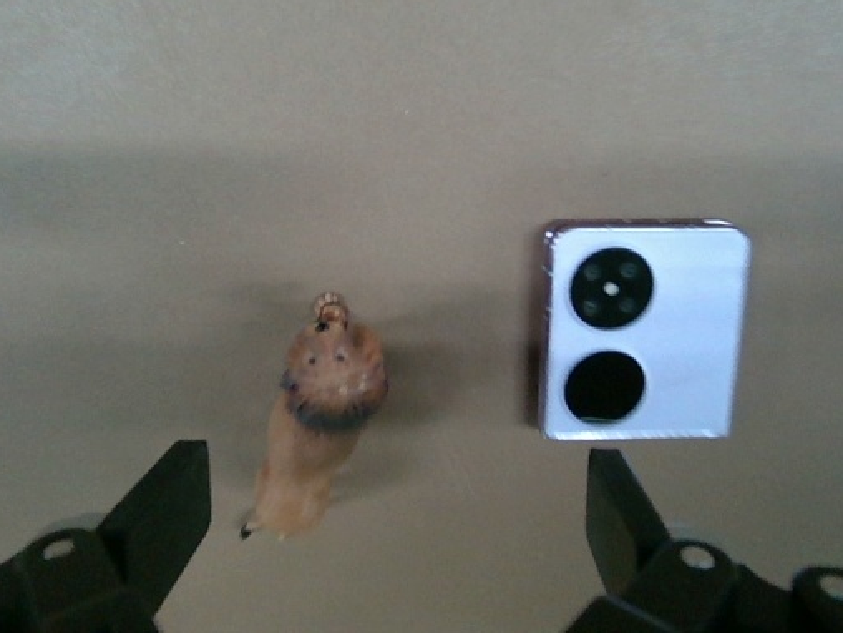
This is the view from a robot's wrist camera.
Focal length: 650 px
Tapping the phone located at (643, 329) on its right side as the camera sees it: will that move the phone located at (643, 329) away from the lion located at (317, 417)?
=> no
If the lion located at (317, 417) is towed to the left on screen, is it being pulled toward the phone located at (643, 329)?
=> no
